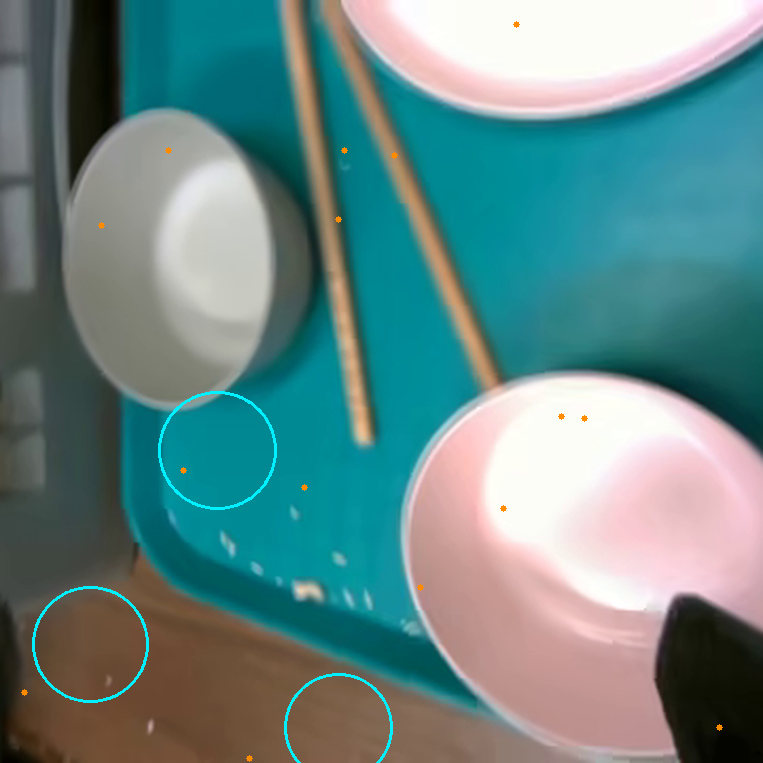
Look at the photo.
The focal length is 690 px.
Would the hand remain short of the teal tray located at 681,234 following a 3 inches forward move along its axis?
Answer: yes
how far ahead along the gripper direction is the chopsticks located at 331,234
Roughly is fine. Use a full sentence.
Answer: Moving straight along its axis, the tool tip reaches the level of the chopsticks located at 331,234 after 8 inches.
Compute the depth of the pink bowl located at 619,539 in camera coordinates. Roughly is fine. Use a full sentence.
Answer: Relative to the camera, the pink bowl located at 619,539 sits at a depth of 9 inches.
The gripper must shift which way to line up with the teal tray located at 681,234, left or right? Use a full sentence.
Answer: The teal tray located at 681,234 lies to the gripper's right.
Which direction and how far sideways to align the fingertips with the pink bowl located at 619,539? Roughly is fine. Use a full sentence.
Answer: The off-center distance of the pink bowl located at 619,539 from the gripper centerline is 4 inches right.
